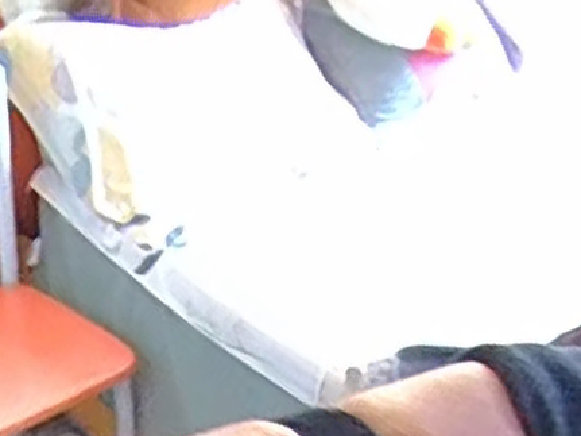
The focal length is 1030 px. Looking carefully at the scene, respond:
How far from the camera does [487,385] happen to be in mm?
307

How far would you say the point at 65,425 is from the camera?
1851 millimetres

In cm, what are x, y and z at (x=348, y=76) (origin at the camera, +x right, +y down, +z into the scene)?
(11.3, -27.7, 204.7)

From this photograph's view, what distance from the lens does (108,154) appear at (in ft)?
5.665

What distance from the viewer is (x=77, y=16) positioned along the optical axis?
179.3 cm

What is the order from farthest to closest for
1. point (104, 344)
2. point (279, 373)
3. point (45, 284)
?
point (45, 284) > point (104, 344) > point (279, 373)

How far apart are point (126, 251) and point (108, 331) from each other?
148 mm

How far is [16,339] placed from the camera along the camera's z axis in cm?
171.5

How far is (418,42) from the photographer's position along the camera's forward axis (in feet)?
6.743

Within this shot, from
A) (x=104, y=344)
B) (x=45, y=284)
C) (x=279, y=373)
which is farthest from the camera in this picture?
(x=45, y=284)

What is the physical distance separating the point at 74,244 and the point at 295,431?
1.513 m

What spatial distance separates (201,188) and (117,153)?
18.0cm

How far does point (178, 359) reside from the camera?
1.638 metres

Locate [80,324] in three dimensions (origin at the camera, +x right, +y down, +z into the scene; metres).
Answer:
(-0.352, 0.178, 1.707)

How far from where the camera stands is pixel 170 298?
161.5 cm

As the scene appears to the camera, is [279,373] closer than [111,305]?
Yes

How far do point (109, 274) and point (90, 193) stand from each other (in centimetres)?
14.2

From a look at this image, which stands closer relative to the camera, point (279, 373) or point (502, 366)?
point (502, 366)

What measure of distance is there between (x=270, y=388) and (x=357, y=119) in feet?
2.316

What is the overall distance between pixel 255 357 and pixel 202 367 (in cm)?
13.3

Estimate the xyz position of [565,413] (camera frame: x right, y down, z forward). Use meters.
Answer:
(0.079, 0.057, 0.303)

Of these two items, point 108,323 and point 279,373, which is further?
point 108,323

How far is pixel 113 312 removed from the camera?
1.724 metres
